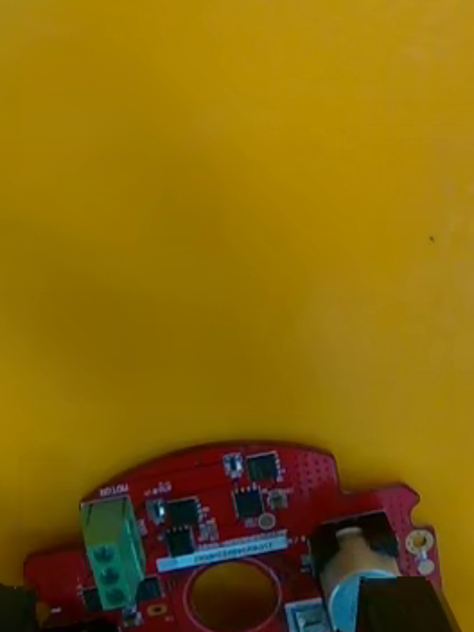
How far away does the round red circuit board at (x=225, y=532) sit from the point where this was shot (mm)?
152mm
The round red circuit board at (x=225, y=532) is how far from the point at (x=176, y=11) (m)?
0.104m
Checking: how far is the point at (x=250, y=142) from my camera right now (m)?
0.117m
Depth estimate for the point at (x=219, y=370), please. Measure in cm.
13.8cm
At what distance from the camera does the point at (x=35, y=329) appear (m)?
0.129m
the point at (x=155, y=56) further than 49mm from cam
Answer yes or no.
Yes
